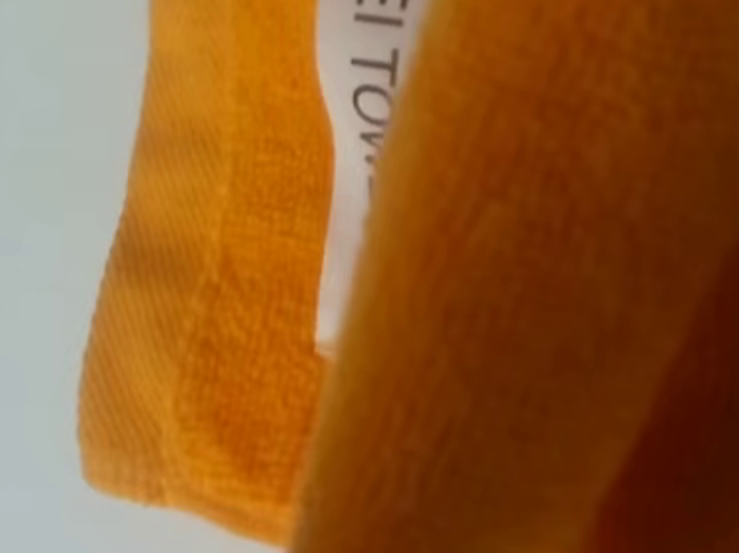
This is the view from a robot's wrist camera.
Estimate depth: the spot at pixel <34, 398>. Use a full sentence.
The range from the camera to the spot at pixel <34, 398> is 8.7 in.

depth from camera for the spot at pixel <172, 252>
Use a full sentence.
The depth of the spot at pixel <172, 252> is 7.5 in.

So which is further, the spot at pixel <0, 340> or the spot at pixel <156, 294>? Use a full sentence.
Of the spot at pixel <0, 340> and the spot at pixel <156, 294>, the one with the larger depth is the spot at pixel <0, 340>.

how far away is the spot at pixel <120, 448> from the camera in this shot
Use a full sentence.
The camera's distance to the spot at pixel <120, 448> comes out to 7.7 in.

What is the depth value of the spot at pixel <126, 82>? Use a full sentence.
The camera sees the spot at pixel <126, 82> at a depth of 8.2 in.

How far away from the viewer does the spot at pixel <126, 104> sit? Use a full sentence.
From the viewpoint of this photo, the spot at pixel <126, 104> is 8.2 in away.

What's the length of the vector from the spot at pixel <126, 104> to the spot at pixel <172, 252>? Use a full sentence.
The Euclidean distance from the spot at pixel <126, 104> to the spot at pixel <172, 252> measures 1.3 in.

